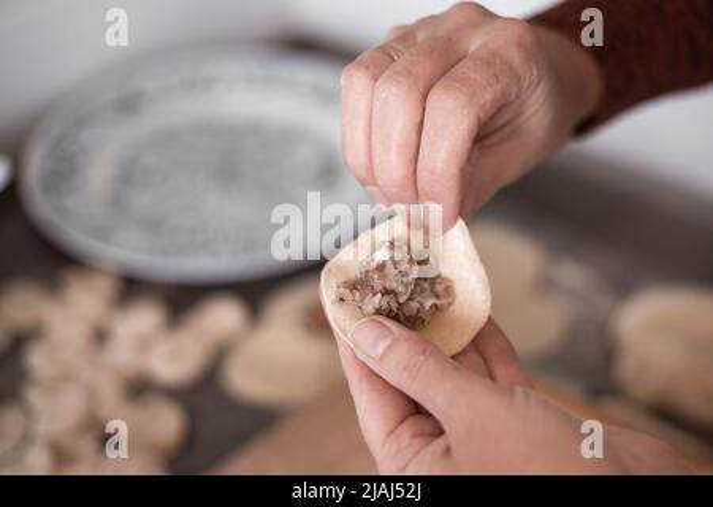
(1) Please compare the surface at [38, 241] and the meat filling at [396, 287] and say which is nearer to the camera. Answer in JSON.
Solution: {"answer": "meat filling at [396, 287]"}
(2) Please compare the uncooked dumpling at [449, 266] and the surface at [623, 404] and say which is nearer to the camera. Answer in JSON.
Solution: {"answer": "uncooked dumpling at [449, 266]"}
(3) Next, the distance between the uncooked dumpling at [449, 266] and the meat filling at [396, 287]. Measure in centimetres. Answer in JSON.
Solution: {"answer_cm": 4}
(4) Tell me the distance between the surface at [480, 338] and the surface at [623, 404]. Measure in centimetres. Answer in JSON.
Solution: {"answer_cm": 18}
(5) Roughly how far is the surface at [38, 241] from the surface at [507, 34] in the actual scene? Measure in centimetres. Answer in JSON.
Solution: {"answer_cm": 38}
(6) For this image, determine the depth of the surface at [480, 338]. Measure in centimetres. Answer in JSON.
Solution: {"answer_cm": 64}
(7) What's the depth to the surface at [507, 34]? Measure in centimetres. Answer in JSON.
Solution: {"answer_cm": 65}
